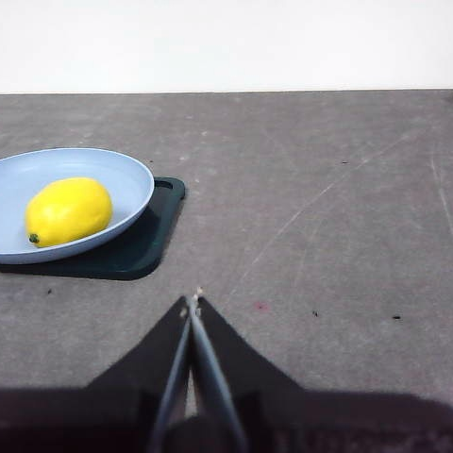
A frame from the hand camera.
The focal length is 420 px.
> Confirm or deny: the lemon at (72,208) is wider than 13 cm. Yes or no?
no
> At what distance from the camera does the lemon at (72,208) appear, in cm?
about 32.6 cm
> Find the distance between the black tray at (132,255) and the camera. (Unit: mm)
about 348 mm
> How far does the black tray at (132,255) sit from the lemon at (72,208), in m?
about 0.061 m
